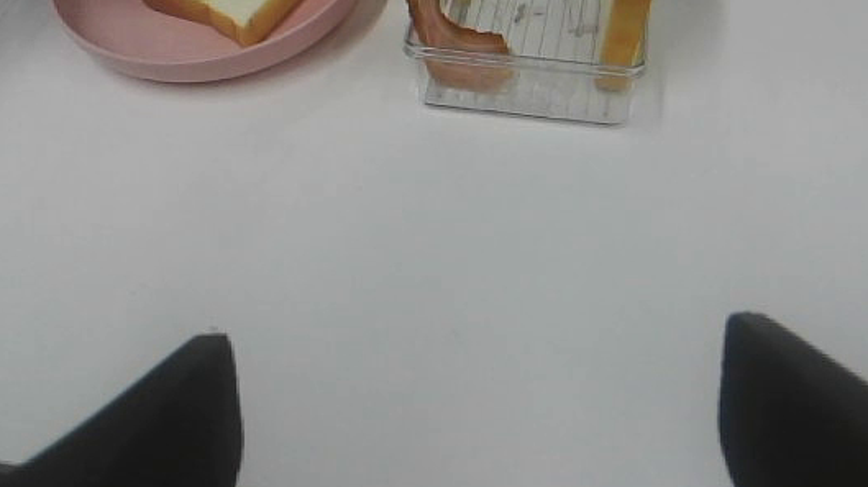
[INFO] gripper tip distance to the bread at pixel (246,12): 42.6 centimetres
